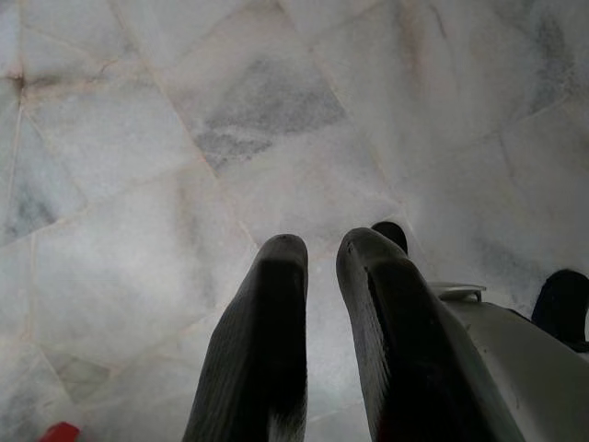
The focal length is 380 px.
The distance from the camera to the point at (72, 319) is 27.6 inches.
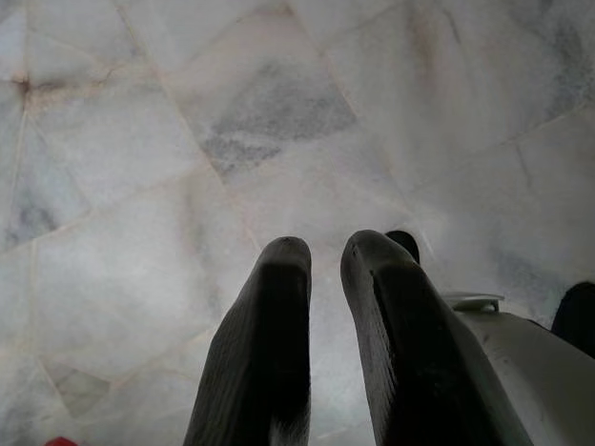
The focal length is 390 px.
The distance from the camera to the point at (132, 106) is 26.9 inches.
